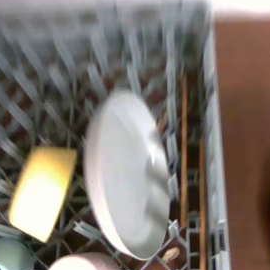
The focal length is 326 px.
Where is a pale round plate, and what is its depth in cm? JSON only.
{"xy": [131, 177], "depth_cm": 38.6}
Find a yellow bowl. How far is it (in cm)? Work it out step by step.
Location: (42, 191)
Edges: (25, 233), (57, 147)
Apparent size = sqrt((57 - 25)^2 + (233 - 147)^2) = 92 px
Physical size ≈ 10.6 cm
Distance = focal length * physical size / apparent size = 326 * 10.6 / 92 = 37.6 cm
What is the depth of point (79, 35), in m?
0.487
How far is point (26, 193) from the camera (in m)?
0.371
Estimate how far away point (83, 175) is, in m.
0.468
